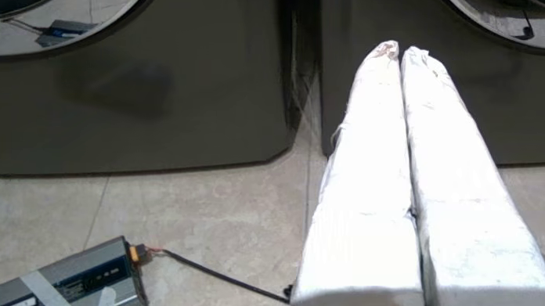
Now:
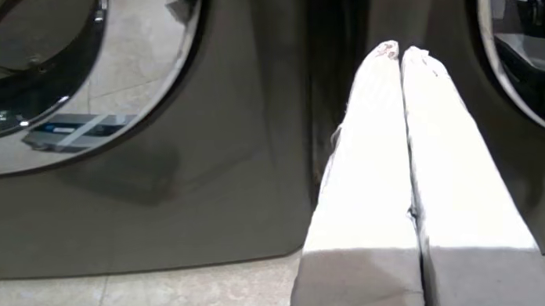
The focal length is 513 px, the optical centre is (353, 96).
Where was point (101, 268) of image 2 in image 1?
[102, 166]
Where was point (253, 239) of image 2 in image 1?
[234, 141]
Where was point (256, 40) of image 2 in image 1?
out of view
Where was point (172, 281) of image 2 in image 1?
[164, 181]
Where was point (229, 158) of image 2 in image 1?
[209, 49]
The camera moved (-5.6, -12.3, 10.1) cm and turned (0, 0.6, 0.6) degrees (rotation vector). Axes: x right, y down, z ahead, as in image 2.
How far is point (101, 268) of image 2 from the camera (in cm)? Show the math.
Match in image 1: (102, 166)
Lens distortion: small
Without the rotation = (102, 166) rotated by (0, -0.6, -0.6) degrees = (96, 169)
Parallax in y = 169 - 268 = -99 px
Pixels from centre = 169 - 96 = 73 px
Depth = (focal length · move down - pixels from centre · move ahead) / parallax = (513 · (-12.3) - 73 · 10.1) / (-99) = (-6309.9 - 737.3) / (-99) = -7047.2 / (-99) = 71.2 cm
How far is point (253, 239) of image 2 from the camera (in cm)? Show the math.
Match in image 1: (234, 141)
Lens distortion: small
Without the rotation = (234, 141) rotated by (0, -0.6, -0.6) degrees = (229, 142)
Parallax in y = 142 - 239 = -97 px
Pixels from centre = 142 - 96 = 46 px
Depth = (focal length · move down - pixels from centre · move ahead) / parallax = (513 · (-12.3) - 46 · 10.1) / (-97) = (-6309.9 - 464.6) / (-97) = -6774.5 / (-97) = 69.8 cm
